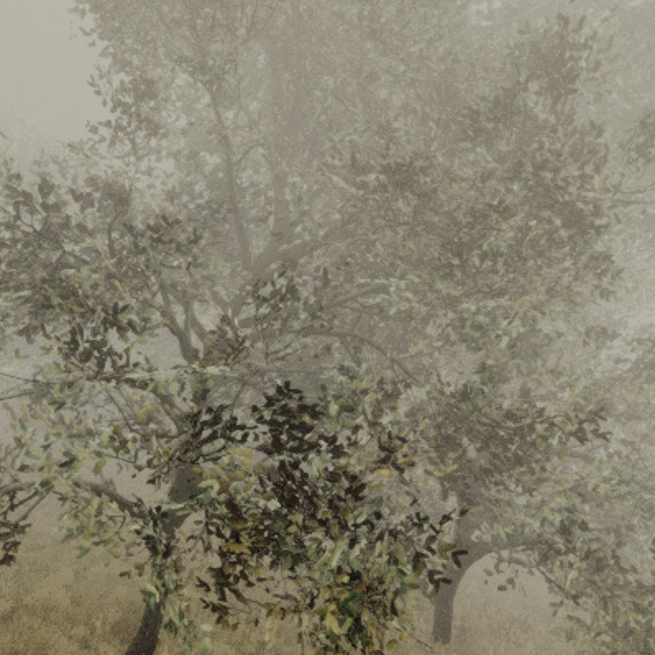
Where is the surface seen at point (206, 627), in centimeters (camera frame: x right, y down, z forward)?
(-136, 337, 631)

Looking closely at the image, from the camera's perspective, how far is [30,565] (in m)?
11.7

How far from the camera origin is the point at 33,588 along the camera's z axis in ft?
32.3

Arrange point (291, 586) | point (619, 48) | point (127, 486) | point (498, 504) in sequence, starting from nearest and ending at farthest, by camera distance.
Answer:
1. point (498, 504)
2. point (619, 48)
3. point (291, 586)
4. point (127, 486)

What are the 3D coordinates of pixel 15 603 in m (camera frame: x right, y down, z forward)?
(-5.38, 4.72, 9.76)

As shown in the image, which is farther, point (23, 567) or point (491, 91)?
point (23, 567)

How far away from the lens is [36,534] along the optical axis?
14.4 metres

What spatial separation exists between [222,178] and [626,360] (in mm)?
9159

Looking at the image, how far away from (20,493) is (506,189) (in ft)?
60.0

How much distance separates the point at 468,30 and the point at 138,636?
1201cm

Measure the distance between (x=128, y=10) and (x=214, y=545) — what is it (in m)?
15.2

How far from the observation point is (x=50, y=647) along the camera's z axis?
8.09 m

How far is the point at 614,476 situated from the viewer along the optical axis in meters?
6.98

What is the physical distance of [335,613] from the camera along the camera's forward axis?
4.64m

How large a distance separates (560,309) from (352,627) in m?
6.30

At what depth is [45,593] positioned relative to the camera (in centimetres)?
949

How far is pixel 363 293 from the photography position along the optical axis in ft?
29.9

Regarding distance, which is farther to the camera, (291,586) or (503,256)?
(291,586)

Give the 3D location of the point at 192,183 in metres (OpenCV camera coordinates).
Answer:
(-2.63, -2.92, 10.34)

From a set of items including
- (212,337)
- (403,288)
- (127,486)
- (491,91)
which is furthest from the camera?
(127,486)

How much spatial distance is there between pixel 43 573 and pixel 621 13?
16.2 m

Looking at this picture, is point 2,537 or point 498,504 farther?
point 498,504

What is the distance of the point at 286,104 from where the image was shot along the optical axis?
1072 cm
